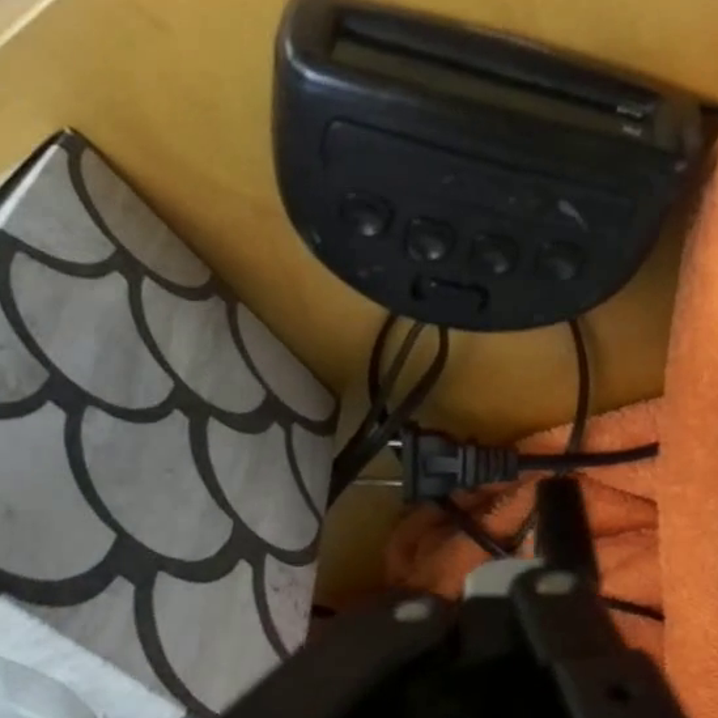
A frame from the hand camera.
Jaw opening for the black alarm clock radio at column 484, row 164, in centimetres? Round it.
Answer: 9 cm
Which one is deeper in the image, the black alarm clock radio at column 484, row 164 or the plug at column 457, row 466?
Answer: the plug
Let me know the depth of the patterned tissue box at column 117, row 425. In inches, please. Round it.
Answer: 8 in
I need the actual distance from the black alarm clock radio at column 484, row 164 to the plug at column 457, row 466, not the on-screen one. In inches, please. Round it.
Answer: 4 in
